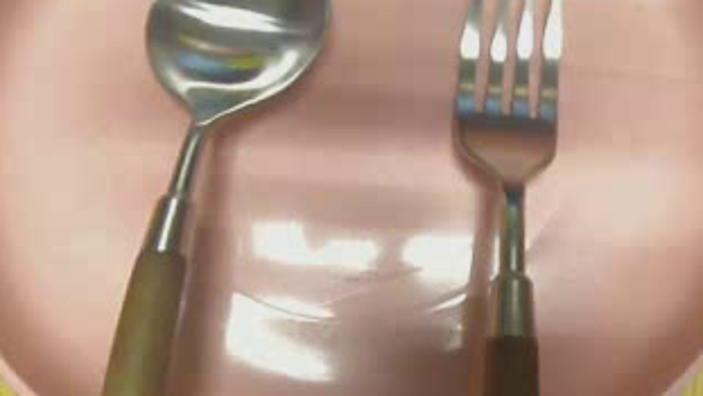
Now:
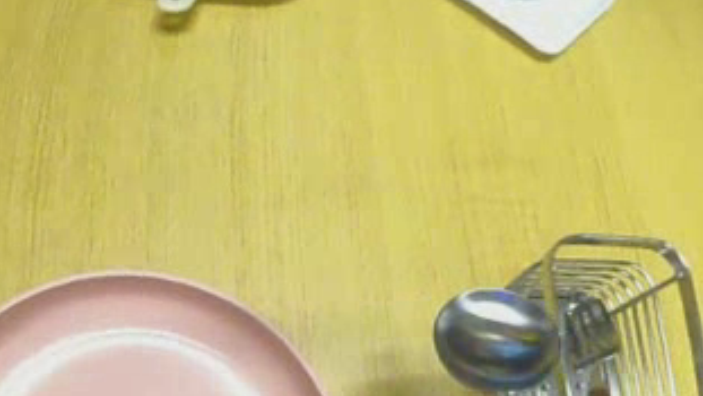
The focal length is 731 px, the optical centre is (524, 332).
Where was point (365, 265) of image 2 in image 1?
out of view
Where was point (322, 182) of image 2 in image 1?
out of view
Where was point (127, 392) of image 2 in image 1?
out of view
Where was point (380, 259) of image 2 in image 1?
out of view
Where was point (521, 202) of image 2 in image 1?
out of view
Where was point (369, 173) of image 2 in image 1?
out of view
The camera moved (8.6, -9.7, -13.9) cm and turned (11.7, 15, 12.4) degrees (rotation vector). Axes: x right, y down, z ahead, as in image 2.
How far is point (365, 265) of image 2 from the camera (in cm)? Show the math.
In image 1: out of view, so can't triangulate
Depth by eye: about 38.4 cm
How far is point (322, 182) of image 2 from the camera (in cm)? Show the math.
In image 1: out of view, so can't triangulate
Depth by eye: about 38.9 cm
